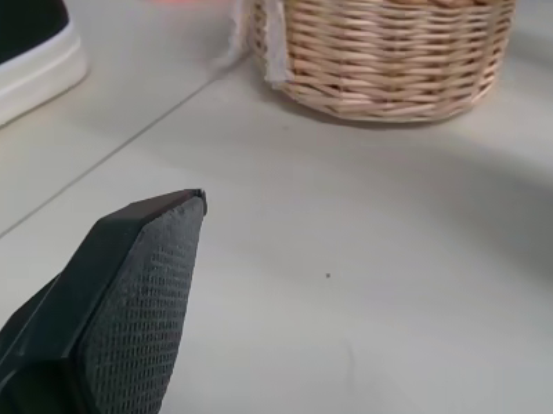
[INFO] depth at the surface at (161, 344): 8.3 cm.
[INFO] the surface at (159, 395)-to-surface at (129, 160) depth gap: 25.7 cm.
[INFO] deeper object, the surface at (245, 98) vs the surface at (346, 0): The surface at (245, 98).
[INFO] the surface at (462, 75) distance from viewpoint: 34.7 cm.
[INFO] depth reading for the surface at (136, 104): 38.8 cm.
